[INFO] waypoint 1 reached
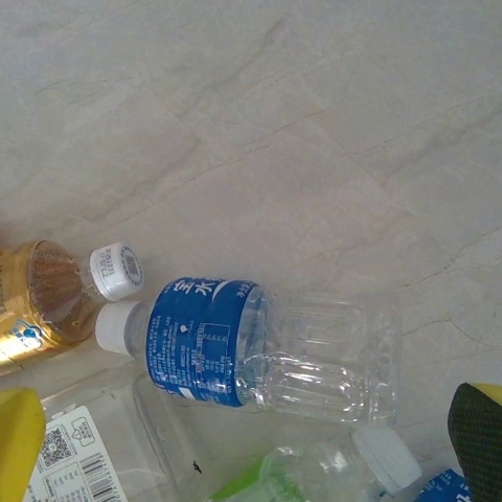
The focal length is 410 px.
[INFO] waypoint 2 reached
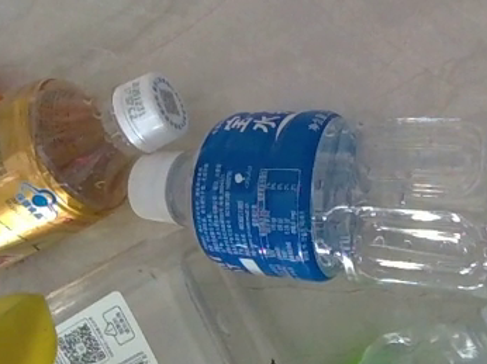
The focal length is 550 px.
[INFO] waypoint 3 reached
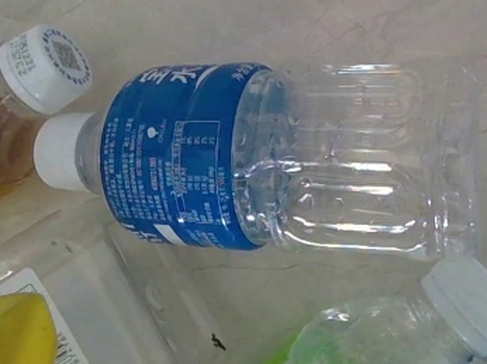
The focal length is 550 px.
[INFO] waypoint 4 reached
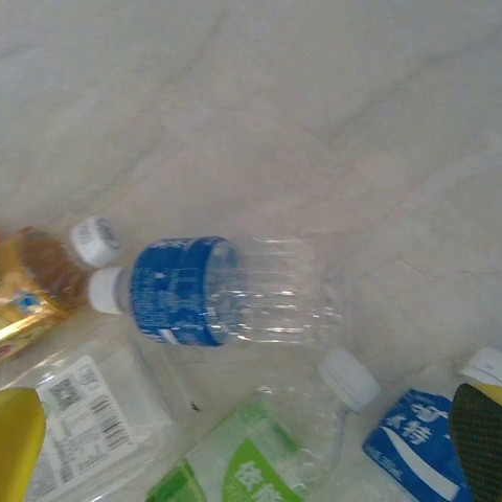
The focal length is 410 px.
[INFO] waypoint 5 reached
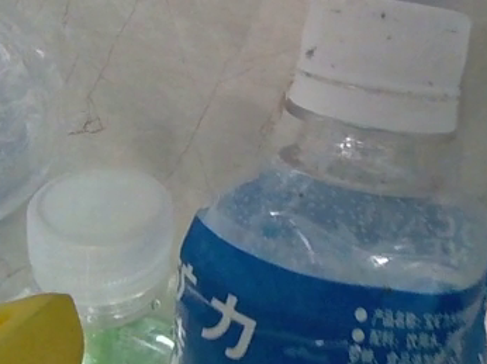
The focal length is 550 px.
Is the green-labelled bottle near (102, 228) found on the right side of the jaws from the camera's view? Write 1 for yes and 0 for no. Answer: 0
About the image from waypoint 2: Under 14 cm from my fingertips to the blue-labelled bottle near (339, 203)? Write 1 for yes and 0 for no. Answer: 1
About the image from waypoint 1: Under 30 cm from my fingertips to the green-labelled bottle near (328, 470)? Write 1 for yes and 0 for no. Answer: 1
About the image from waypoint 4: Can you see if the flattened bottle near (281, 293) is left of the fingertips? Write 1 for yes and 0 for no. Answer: 0
